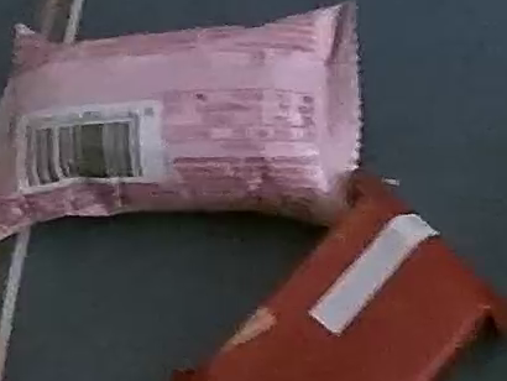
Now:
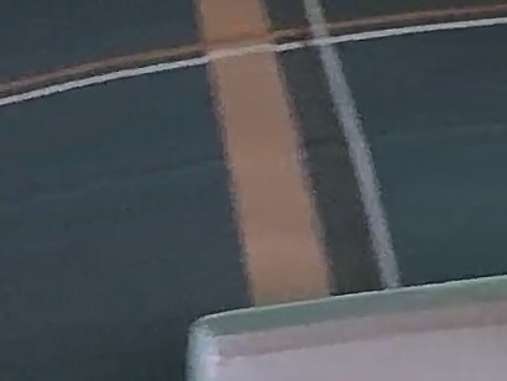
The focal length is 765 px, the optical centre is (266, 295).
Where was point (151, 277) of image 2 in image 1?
out of view
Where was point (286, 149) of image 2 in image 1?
out of view
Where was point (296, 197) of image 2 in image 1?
out of view
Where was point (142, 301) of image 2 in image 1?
out of view
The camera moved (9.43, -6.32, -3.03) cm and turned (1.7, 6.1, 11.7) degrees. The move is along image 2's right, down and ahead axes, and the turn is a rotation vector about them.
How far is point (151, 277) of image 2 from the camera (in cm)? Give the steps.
Same point in image 1: out of view, so can't triangulate
Depth by eye ≈ 25.4 cm
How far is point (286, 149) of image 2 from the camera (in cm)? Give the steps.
Same point in image 1: out of view, so can't triangulate
Depth by eye ≈ 27.2 cm
